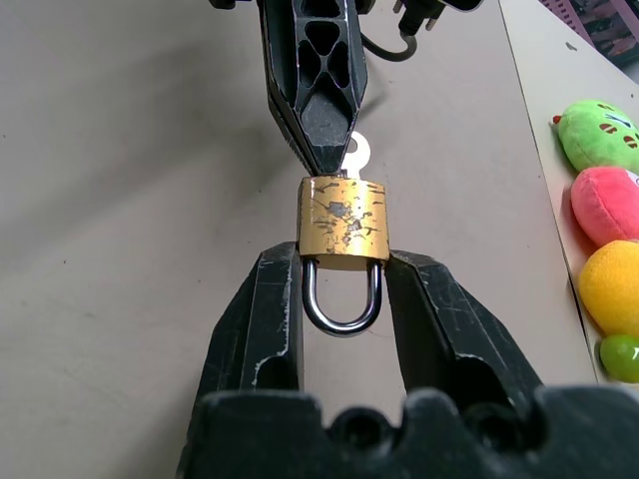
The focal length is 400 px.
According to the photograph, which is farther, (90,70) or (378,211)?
(90,70)

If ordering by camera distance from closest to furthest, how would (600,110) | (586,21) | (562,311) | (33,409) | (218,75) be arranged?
1. (33,409)
2. (218,75)
3. (562,311)
4. (600,110)
5. (586,21)

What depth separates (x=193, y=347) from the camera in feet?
0.459

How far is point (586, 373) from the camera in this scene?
0.848 feet

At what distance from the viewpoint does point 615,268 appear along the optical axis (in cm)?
27.0

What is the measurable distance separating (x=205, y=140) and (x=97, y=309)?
0.289ft

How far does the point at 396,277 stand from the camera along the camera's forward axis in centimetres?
10.0

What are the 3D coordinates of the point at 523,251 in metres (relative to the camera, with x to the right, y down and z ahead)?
(0.148, 0.010, 0.281)

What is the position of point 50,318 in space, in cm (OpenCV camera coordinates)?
(-8.3, 2.5, 12.2)

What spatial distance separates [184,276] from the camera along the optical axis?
149 mm

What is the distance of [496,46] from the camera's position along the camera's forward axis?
16.92 inches

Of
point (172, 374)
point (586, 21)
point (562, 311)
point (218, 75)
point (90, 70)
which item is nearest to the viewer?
point (172, 374)

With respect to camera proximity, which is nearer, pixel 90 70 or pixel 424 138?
pixel 90 70

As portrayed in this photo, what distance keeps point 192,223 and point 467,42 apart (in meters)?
0.359

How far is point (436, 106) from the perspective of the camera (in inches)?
11.98

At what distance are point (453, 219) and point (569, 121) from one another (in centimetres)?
23.3

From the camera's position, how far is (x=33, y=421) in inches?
4.31

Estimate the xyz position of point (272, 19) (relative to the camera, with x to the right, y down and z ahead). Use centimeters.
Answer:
(-1.3, -6.5, 11.7)

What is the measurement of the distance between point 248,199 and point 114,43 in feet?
0.306

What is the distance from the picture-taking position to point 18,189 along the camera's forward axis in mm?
133

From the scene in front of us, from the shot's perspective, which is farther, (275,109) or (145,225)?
(145,225)

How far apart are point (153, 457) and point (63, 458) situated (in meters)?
0.024

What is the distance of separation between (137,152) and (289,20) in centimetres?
8.5
